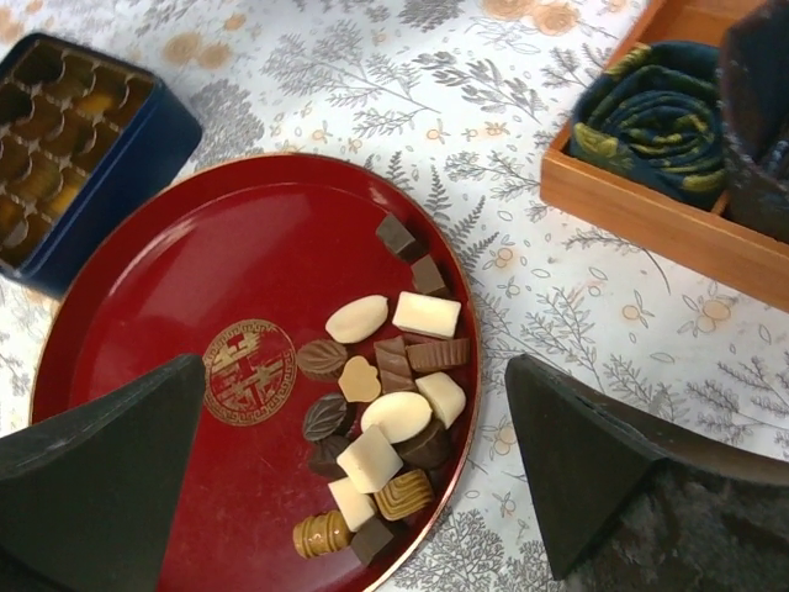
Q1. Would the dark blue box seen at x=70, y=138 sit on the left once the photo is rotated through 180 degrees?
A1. no

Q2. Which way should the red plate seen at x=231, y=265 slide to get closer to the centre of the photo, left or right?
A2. right

